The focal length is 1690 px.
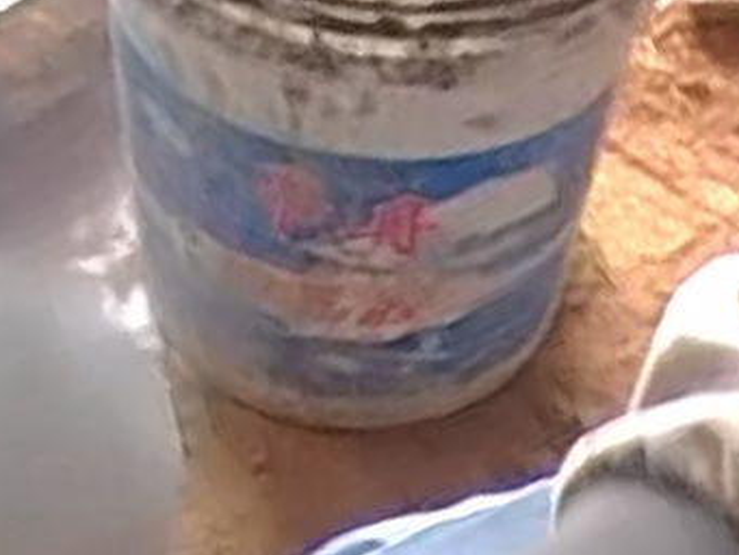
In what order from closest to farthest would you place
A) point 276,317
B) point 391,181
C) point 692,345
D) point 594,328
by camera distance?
1. point 692,345
2. point 391,181
3. point 276,317
4. point 594,328

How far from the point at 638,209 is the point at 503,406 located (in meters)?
0.187

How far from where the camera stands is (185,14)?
754mm

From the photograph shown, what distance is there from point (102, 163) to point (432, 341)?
1.350 ft

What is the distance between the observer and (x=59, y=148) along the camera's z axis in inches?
47.20

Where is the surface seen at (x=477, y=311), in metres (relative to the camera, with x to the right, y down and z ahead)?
(0.059, 0.018, 0.917)

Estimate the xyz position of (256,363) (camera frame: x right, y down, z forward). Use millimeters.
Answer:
(-62, 47, 937)

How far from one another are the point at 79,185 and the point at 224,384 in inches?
13.22

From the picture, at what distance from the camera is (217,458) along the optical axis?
3.105 feet

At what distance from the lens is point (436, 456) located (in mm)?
999

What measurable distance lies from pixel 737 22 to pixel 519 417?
44.5cm

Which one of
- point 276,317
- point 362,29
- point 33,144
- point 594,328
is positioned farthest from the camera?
point 33,144

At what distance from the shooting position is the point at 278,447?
0.960 m

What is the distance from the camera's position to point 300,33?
730 mm

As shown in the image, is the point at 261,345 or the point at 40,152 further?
the point at 40,152

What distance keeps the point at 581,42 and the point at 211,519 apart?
327 millimetres

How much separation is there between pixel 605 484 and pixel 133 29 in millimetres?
512

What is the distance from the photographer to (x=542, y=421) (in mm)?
1015

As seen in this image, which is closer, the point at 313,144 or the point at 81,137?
the point at 313,144

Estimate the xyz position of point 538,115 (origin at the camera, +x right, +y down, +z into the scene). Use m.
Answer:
(0.080, -0.076, 0.794)

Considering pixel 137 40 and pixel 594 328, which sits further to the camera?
pixel 594 328

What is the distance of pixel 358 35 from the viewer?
724mm

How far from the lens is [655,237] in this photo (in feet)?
3.560
